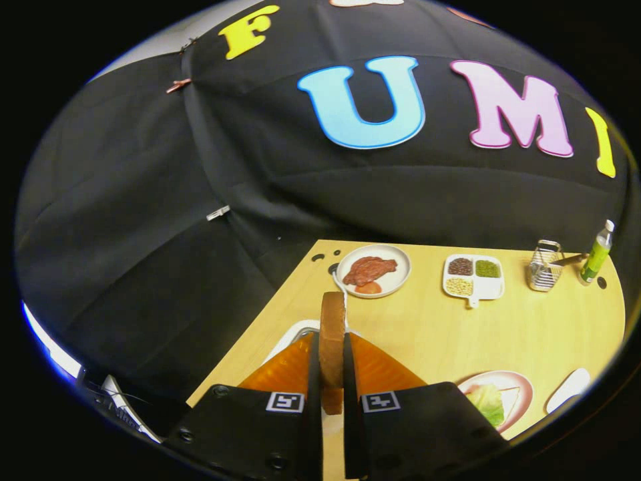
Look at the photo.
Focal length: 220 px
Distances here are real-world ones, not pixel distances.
Query: what is distance between the spot at pixel [381, 96] and the spot at pixel [416, 349]
Roughly is fine.
Result: 70 cm
Query: Depth check: which is nearer the camera, the wooden table at [435, 327] or the spot at pixel [394, 385]? Write "n/a" for anything that's not in the picture.
Result: the spot at pixel [394, 385]
